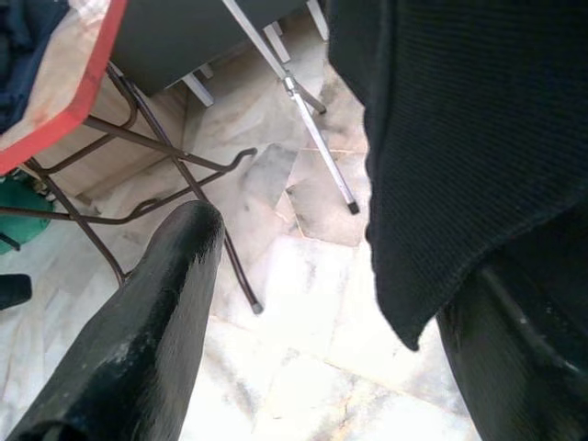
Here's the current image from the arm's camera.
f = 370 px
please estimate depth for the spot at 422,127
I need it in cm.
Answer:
Close to 7 centimeters.
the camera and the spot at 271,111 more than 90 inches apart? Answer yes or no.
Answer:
No
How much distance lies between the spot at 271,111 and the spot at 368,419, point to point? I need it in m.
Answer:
~1.05 meters
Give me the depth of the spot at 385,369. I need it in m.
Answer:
0.73 meters or so.
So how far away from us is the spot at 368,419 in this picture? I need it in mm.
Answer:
The camera is 701 millimeters from the spot at 368,419.
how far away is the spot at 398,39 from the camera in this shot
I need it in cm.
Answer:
Around 7 centimeters.
